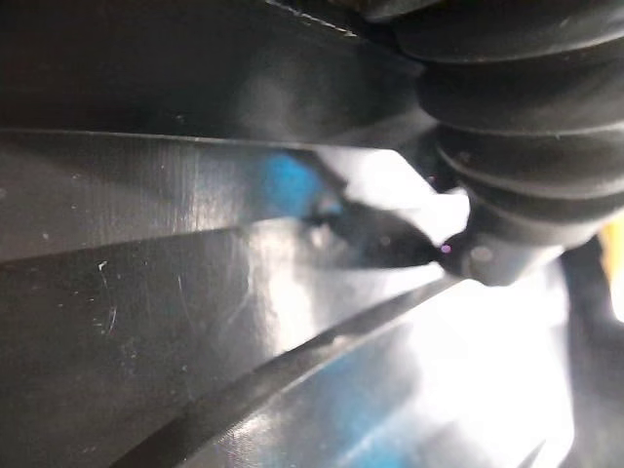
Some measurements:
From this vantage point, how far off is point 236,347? around 84 mm
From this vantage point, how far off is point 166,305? around 75 mm
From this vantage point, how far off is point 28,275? around 60 mm
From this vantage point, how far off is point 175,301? around 76 mm
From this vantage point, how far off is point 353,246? around 106 mm
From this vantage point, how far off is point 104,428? around 67 mm
